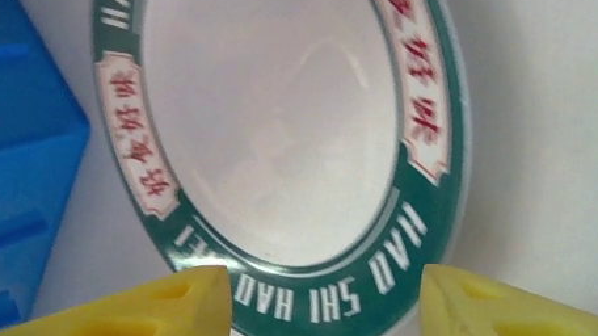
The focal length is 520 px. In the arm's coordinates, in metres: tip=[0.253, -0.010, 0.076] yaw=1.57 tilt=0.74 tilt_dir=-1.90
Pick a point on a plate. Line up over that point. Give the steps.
Plate: at (284, 82)
Spot straight below the gripper: (446, 209)
Error right in the image ~ -0.066 m
Error up in the image ~ 0.021 m
Image right, in the arm's axes = (cos(yaw), sin(yaw)) = (cos(1.57), sin(1.57)) = (0.001, 1.000)
Image up, in the arm's axes = (-sin(yaw), cos(yaw)) = (-1.000, 0.001)
Move = error right * image right + error up * image up = -0.066 * (0.001, 1.000) + 0.021 * (-1.000, 0.001) = (-0.021, -0.066) m
New position = tip + move = (0.253, -0.010) + (-0.021, -0.066) = (0.232, -0.076) m
Distance to move = sqrt((-0.021)**2 + (-0.066)**2) = 0.069 m
Lined up already (within 0.02 m)? 0.069 >= 0.02, so no
